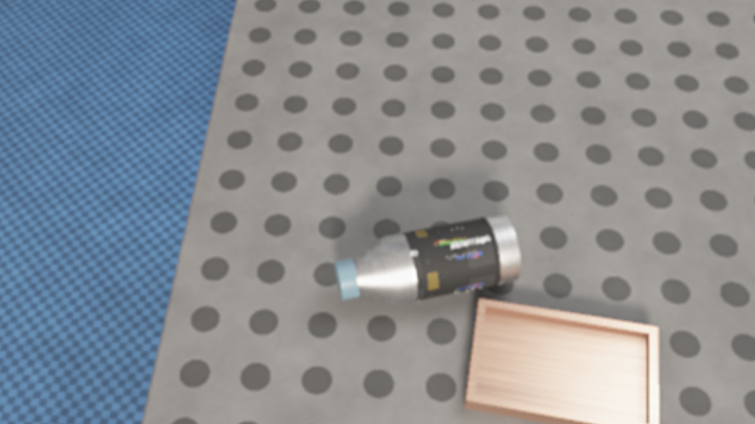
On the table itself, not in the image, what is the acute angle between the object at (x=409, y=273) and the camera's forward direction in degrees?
76

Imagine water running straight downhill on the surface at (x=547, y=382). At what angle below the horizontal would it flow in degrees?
0

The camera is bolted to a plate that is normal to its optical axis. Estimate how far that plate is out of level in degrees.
36

